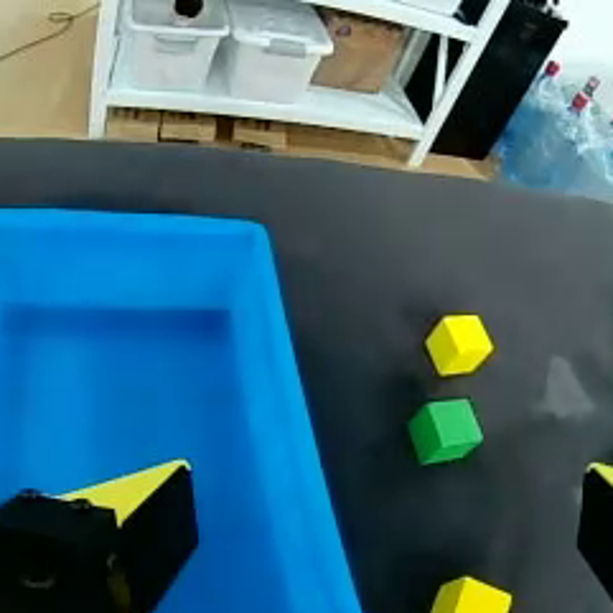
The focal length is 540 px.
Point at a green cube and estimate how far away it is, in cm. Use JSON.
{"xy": [443, 431], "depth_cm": 30.2}
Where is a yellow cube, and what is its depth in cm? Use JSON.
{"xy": [471, 609], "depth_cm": 23.1}
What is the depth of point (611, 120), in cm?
200.7
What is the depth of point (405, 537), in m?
0.277
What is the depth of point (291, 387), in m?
0.236
